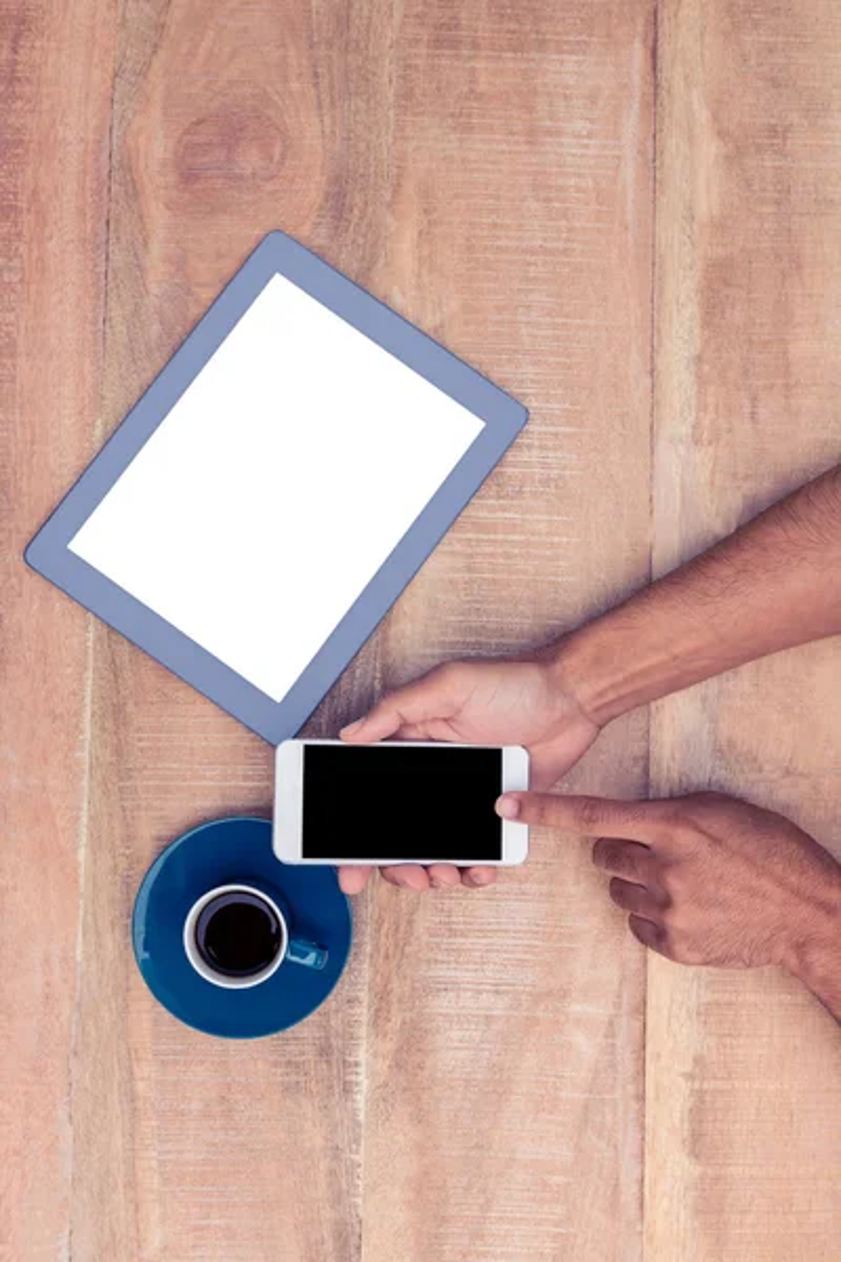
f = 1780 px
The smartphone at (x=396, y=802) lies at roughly 96.7cm from the camera.
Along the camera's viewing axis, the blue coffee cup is 100.1cm out.
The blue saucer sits 101.9cm from the camera.
